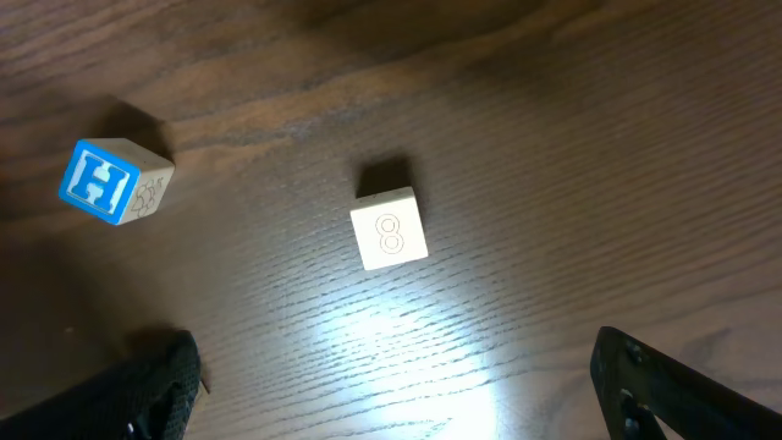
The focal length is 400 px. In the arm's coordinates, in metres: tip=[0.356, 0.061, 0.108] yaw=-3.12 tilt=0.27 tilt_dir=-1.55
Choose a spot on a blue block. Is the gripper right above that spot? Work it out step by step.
Blue block: pixel (114, 182)
Where the gripper would land: (388, 263)
Error right in the image ≈ -0.123 m
Error up in the image ≈ 0.036 m
Image right, in the arm's axes = (cos(yaw), sin(yaw)) = (cos(-3.12), sin(-3.12)) = (-1.000, -0.022)
Image up, in the arm's axes = (-sin(yaw), cos(yaw)) = (0.022, -1.000)
Move = error right * image right + error up * image up = -0.123 * (-1.000, -0.022) + 0.036 * (0.022, -1.000) = (0.124, -0.033) m
New position = tip + move = (0.356, 0.061) + (0.124, -0.033) = (0.480, 0.028) m
Distance to move = sqrt(0.124^2 + (-0.033)^2) = 0.128 m
Lined up (within 0.02 m)? 0.128 >= 0.02, so no
